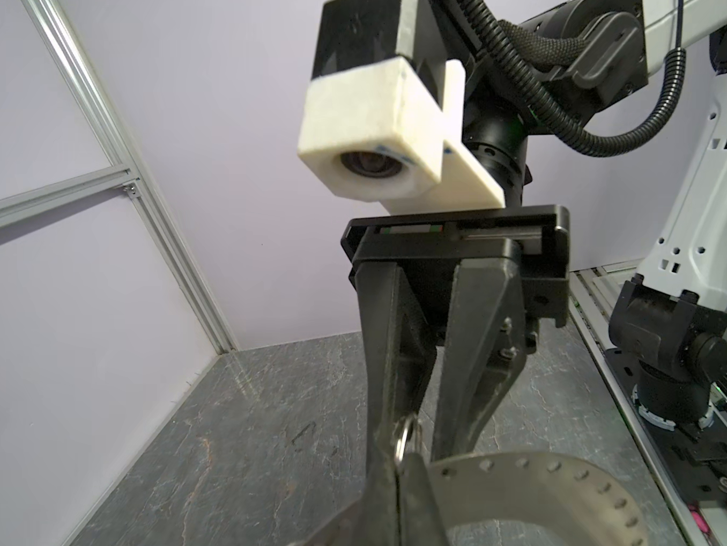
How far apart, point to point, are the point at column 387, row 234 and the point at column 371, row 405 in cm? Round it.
around 7 centimetres

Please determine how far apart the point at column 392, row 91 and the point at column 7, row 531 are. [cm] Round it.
around 69 centimetres

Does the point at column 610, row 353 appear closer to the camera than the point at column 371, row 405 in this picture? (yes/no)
no

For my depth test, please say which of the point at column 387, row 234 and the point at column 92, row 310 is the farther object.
the point at column 92, row 310

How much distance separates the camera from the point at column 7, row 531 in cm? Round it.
around 48 centimetres

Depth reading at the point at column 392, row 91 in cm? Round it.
around 9 centimetres

